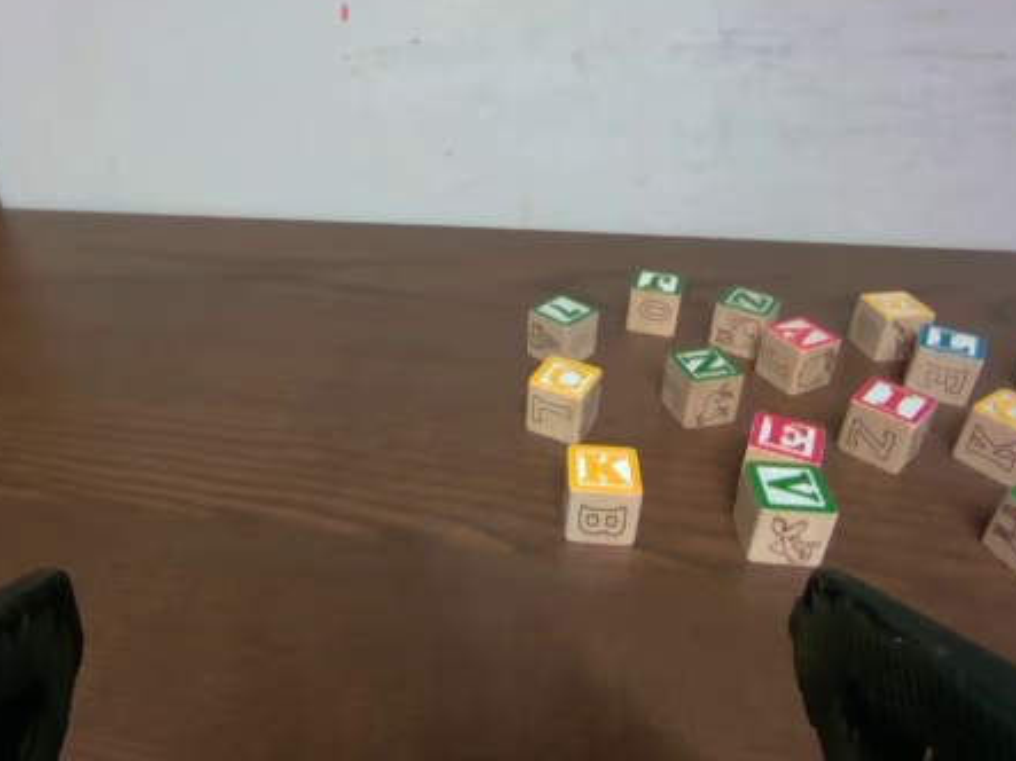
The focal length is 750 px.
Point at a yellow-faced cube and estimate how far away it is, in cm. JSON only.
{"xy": [604, 475], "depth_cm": 31.3}
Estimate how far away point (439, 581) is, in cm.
30.6
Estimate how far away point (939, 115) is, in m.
0.52
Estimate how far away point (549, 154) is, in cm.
58.5
